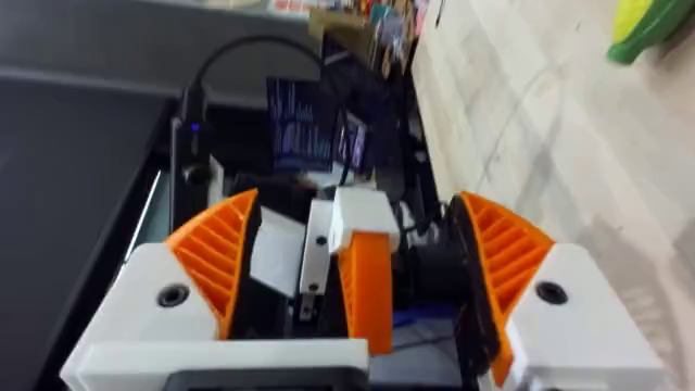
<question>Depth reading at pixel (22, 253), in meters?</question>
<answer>Pixel (22, 253) sits about 2.40m away.</answer>
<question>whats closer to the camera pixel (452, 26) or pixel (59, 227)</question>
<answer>Pixel (452, 26) is closest.</answer>
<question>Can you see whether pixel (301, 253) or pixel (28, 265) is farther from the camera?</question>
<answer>Pixel (28, 265) is more distant.</answer>
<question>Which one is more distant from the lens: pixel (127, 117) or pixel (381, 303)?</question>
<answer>I think pixel (127, 117).</answer>
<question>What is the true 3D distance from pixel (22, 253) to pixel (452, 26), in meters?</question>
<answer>That's roughly 2.86m.</answer>
